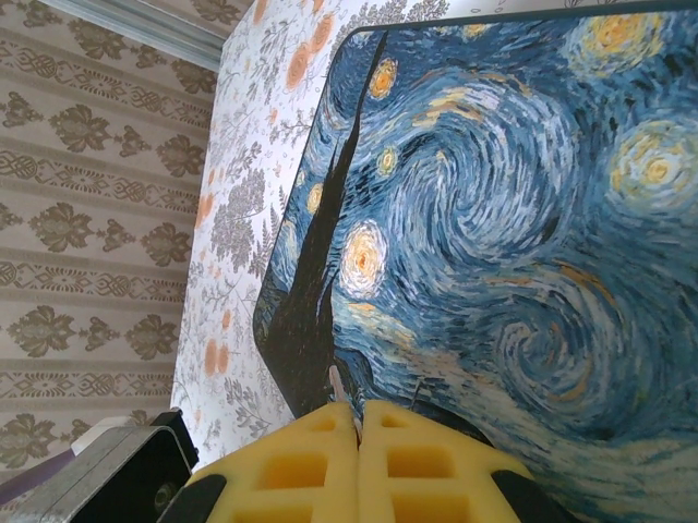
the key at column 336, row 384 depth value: 0.13m
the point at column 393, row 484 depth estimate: 0.06m
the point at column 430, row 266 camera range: 0.10m
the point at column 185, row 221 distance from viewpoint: 0.67m
